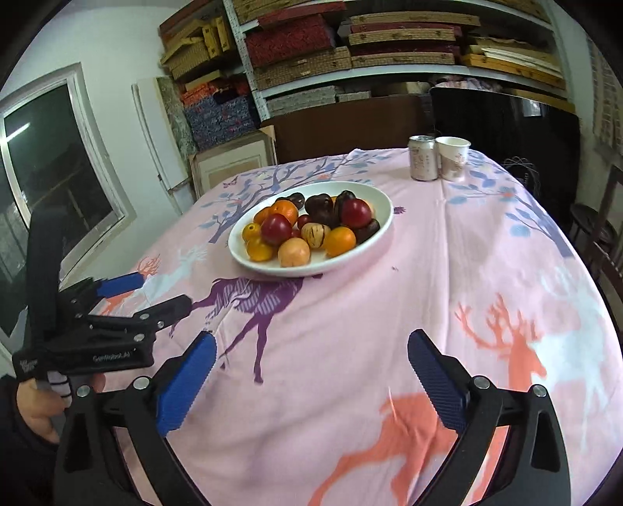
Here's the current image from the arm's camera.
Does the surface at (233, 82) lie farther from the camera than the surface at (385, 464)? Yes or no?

Yes

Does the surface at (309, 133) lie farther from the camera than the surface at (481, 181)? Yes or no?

Yes

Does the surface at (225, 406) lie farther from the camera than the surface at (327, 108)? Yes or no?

No

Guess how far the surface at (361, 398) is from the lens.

0.172 m

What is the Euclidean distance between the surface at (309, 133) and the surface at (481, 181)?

1.013 m

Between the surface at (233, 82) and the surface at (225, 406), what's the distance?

1.947 m

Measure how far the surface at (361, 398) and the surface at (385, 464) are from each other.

0.062 m

